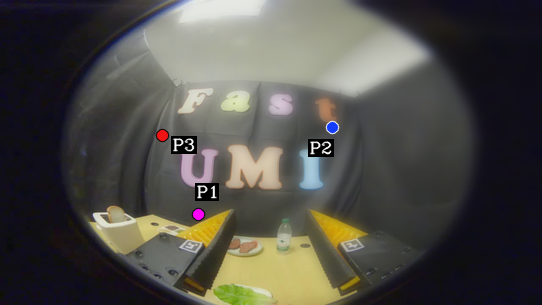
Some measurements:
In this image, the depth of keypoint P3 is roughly 82.6 centimeters.
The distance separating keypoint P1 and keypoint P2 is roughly 124.2 centimeters.
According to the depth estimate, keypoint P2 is 103.1 centimeters from the camera.
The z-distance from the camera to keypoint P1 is 77.1 centimeters.
